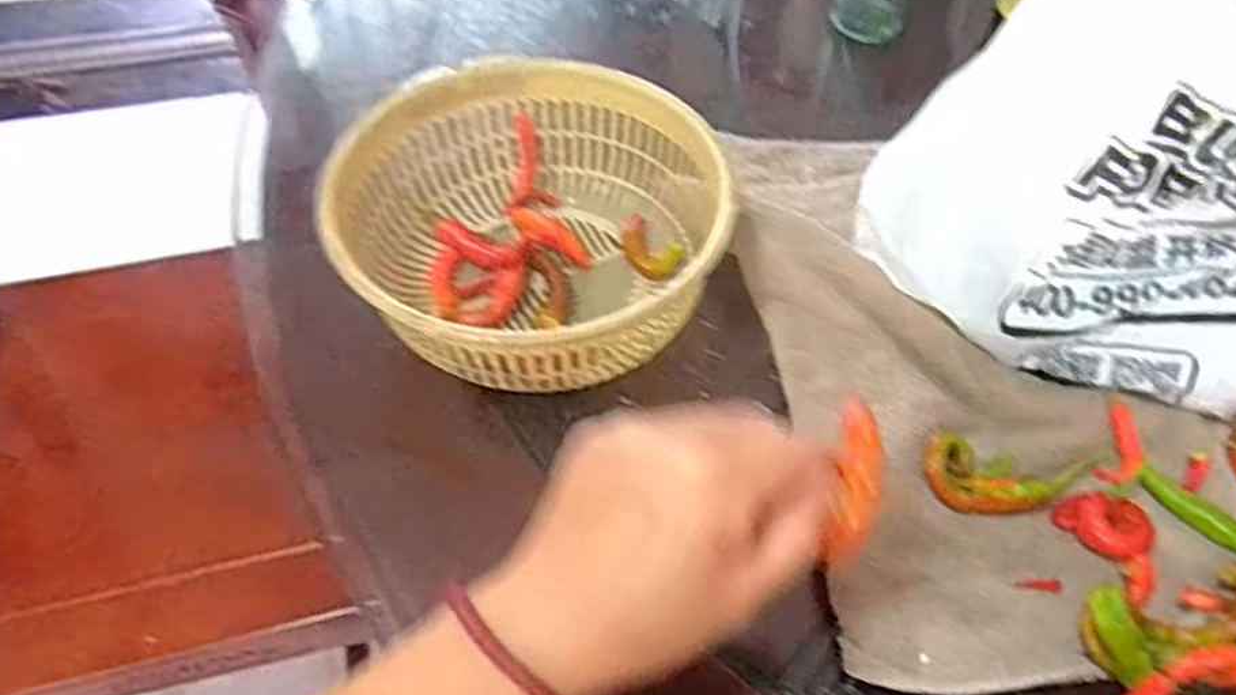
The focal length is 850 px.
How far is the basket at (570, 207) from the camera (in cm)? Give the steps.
Endpoints: (313, 212), (739, 212)
True size ≈ 21.9 cm
Size in pixels = 739 − 313 = 426 px
Depth = focal length × true size / size in pixels = 850 × 21.9 / 426 = 43.7 cm
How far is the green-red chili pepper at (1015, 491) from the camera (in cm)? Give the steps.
Endpoints: (928, 442), (1091, 473)
True size ≈ 7.5 cm
Size in pixels = √((1091 − 928)² + (473 − 442)²) = 166 px
Depth = focal length × true size / size in pixels = 850 × 7.5 / 166 = 38.4 cm
